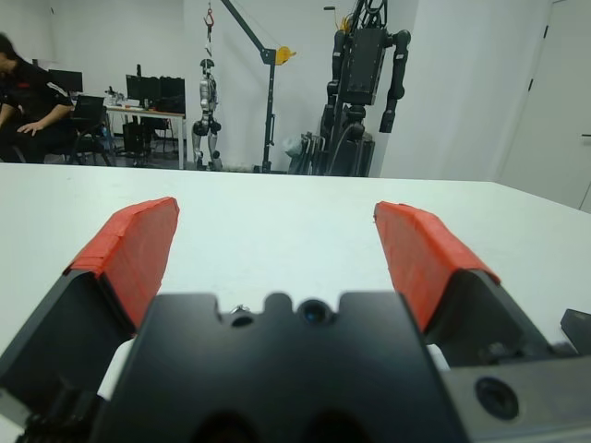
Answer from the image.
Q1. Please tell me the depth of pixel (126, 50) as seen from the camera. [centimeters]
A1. 352.3cm or so.

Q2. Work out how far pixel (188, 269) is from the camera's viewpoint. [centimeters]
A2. Around 26.1cm.

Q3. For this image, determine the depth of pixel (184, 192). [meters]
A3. Close to 0.493m.

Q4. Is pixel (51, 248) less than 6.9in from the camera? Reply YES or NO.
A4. NO

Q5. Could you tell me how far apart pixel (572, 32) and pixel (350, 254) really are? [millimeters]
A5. roughly 3239mm

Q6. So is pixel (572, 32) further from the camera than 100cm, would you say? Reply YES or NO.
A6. YES

